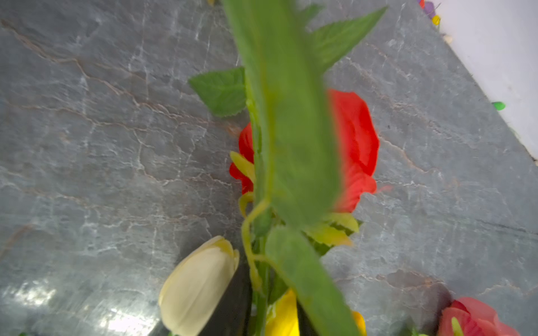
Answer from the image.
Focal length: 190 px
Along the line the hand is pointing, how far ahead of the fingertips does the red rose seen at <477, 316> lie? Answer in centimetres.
about 3.2 cm
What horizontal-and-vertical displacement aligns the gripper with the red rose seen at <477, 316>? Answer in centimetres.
right 18.6 cm, down 10.3 cm
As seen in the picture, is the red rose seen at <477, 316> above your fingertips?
no
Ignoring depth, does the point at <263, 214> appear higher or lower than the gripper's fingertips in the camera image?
higher
